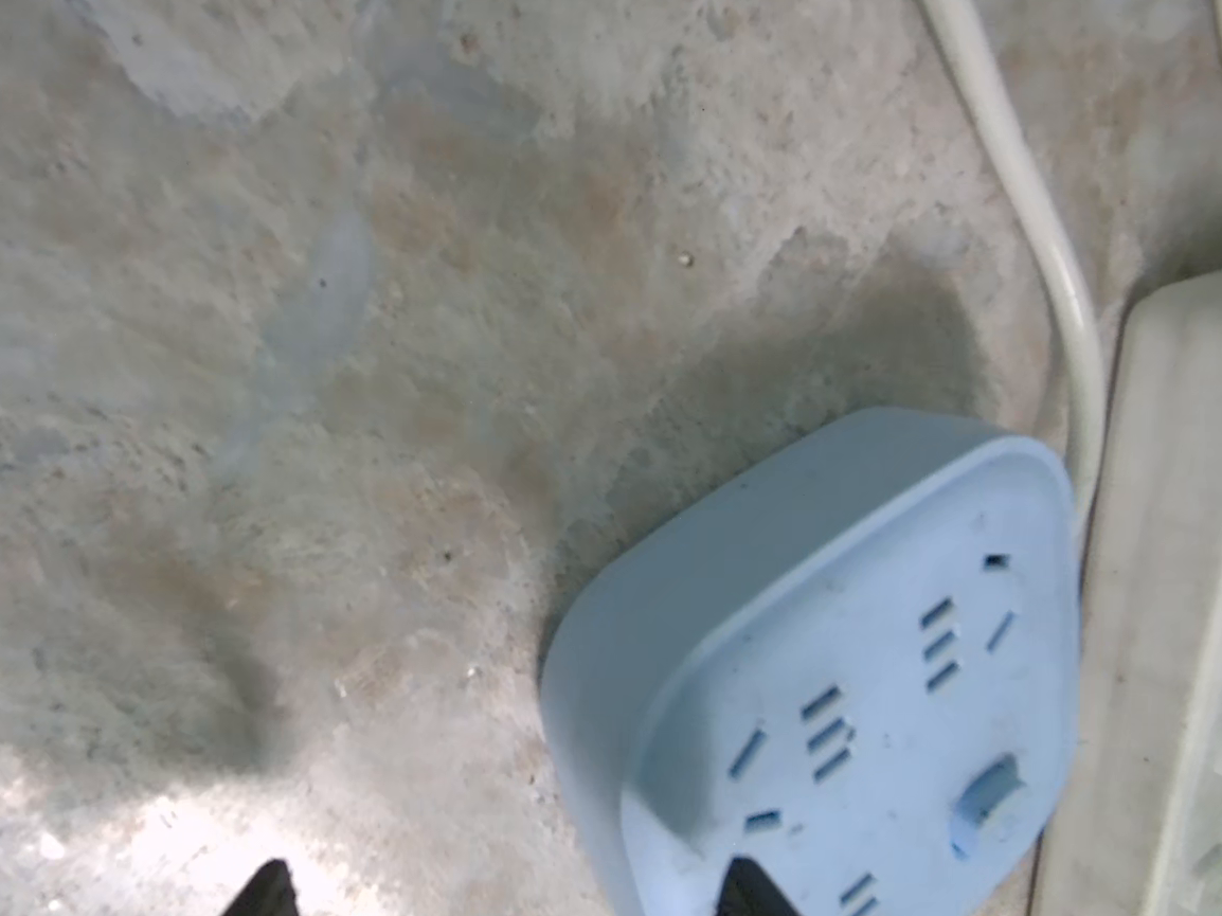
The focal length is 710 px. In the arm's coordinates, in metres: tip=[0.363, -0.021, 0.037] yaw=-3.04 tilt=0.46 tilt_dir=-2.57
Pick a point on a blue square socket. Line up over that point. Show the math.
Blue square socket: at (824, 714)
Where the gripper would land: (446, 768)
Offset right in the picture ≈ 0.049 m
Offset up in the picture ≈ 0.015 m
Picture right, in the arm's axes = (cos(yaw), sin(yaw)) = (cos(-3.04), sin(-3.04)) = (-0.995, -0.101)
Picture up, in the arm's axes = (-sin(yaw), cos(yaw)) = (0.101, -0.995)
Move = offset right × picture right + offset up × picture up = 0.049 × (-0.995, -0.101) + 0.015 × (0.101, -0.995) = (-0.047, -0.020) m
Target = tip + move = (0.363, -0.021) + (-0.047, -0.020) = (0.316, -0.041) m
Distance to move = √((-0.047)² + (-0.020)²) = 0.051 m
Lined up before the move (within 0.02 m)? 0.051 ≥ 0.02, so no
